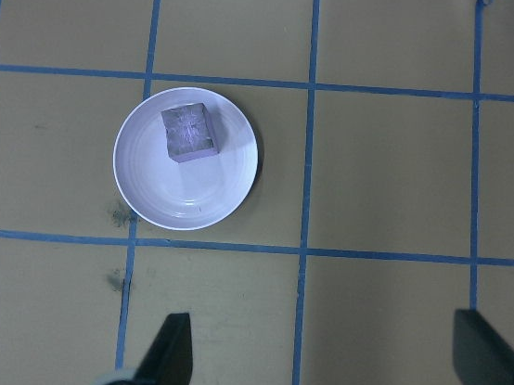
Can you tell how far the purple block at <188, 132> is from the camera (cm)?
Its depth is about 55.2 centimeters.

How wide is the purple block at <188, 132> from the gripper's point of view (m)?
Looks like 0.059 meters.

